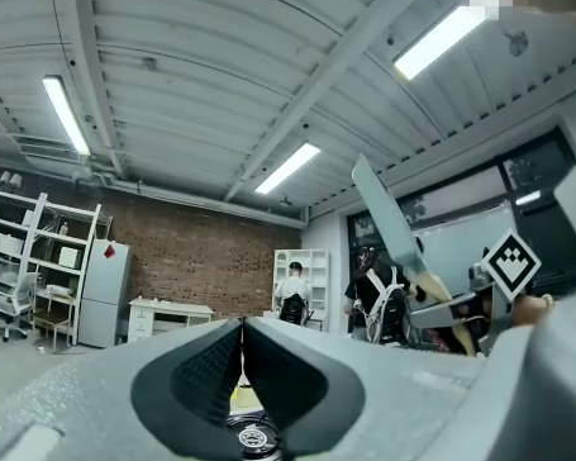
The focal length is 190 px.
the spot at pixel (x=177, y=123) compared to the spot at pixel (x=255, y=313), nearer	The spot at pixel (x=177, y=123)
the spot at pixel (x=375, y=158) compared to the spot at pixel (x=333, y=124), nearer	The spot at pixel (x=333, y=124)
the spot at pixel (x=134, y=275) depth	251 centimeters
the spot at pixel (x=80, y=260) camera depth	170 centimeters
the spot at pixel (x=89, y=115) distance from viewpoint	131 centimeters
